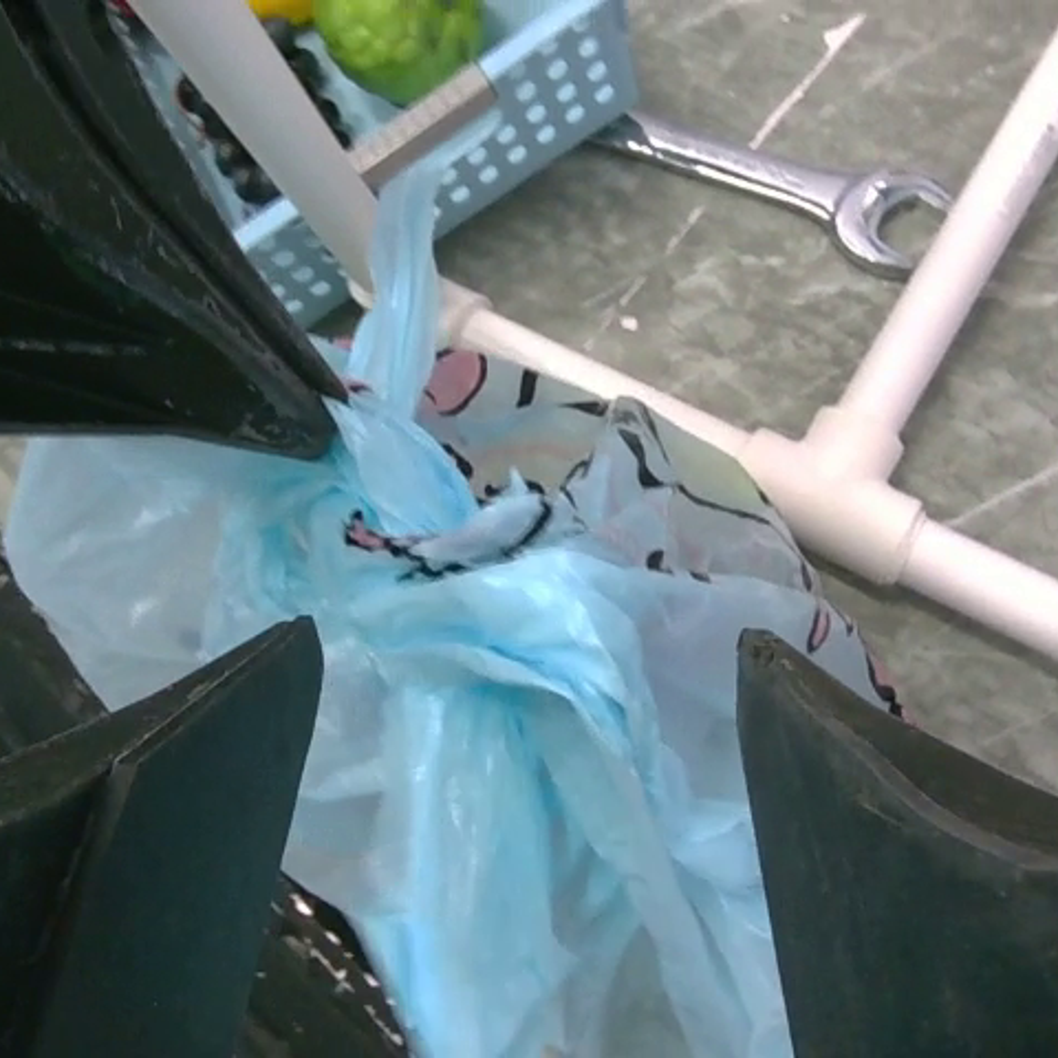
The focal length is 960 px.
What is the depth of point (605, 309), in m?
0.414
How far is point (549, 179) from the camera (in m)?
0.436
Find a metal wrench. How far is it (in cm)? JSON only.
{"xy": [847, 199], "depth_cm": 39.4}
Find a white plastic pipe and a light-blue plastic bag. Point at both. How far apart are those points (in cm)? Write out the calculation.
White plastic pipe: pixel (263, 89), depth ≈ 27.9 cm
Light-blue plastic bag: pixel (530, 552), depth ≈ 16.1 cm
Offset in the image plane ≈ 15.6 cm
Depth offset = 27.9 - 16.1 = 11.8 cm
Straight-line distance = √(offset in the image plane² + depth offset²) = √(15.6² + 11.8²) = 19.6 cm
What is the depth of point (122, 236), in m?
0.141
